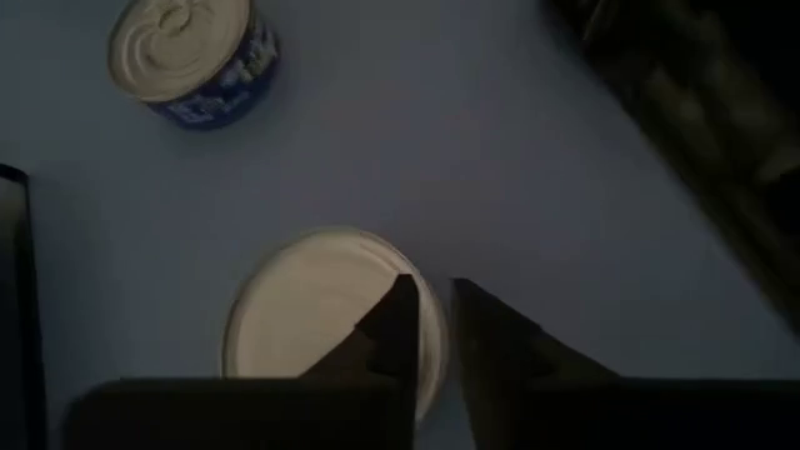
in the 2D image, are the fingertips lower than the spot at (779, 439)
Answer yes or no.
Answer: No.
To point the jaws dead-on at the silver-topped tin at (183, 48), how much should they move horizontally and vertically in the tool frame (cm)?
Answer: 12.5 centimeters to the left / 7.2 centimeters up.
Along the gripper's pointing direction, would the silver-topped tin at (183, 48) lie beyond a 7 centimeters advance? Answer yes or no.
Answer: Yes.
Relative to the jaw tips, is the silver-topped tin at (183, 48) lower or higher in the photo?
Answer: Higher.
